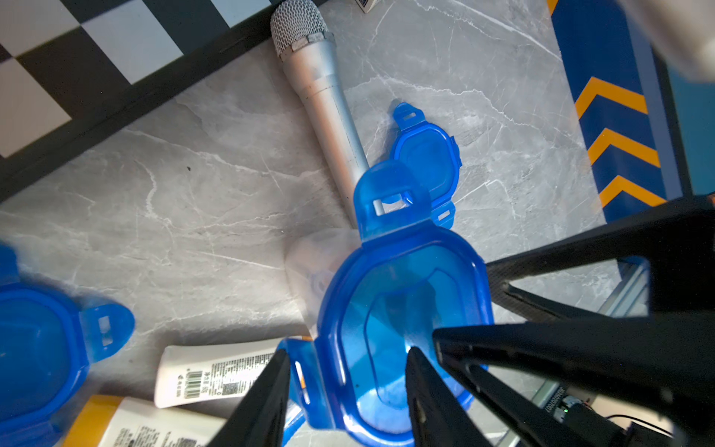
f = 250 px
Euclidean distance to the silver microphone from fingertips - 19.4 cm
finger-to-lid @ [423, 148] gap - 22.0 cm
